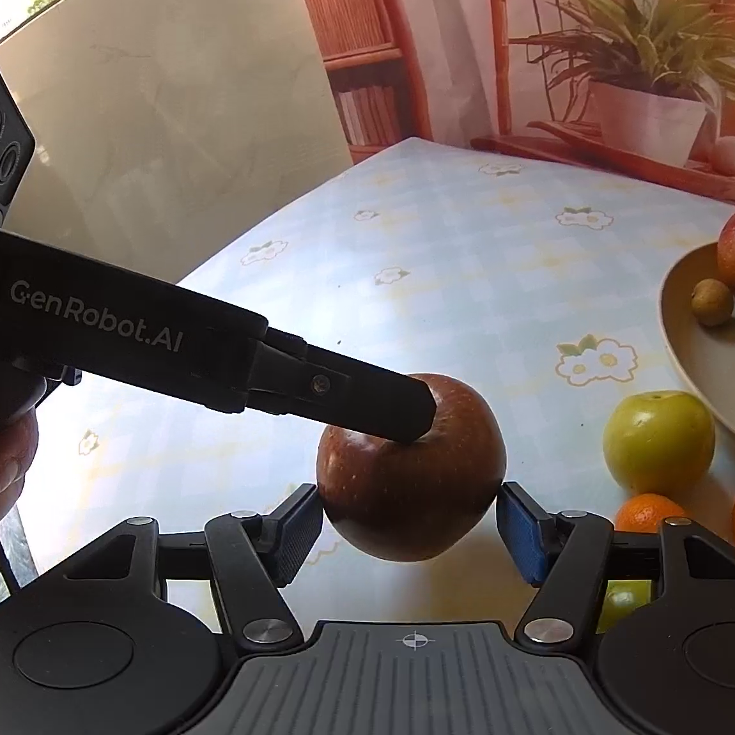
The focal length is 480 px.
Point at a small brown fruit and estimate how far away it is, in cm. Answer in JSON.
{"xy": [710, 300], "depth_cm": 23.3}
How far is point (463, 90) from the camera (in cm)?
57.7
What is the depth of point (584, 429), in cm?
22.3
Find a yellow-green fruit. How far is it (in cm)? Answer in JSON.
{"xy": [660, 435], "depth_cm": 16.5}
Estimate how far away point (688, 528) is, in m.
0.08
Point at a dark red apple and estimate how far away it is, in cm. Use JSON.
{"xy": [401, 502], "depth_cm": 11.6}
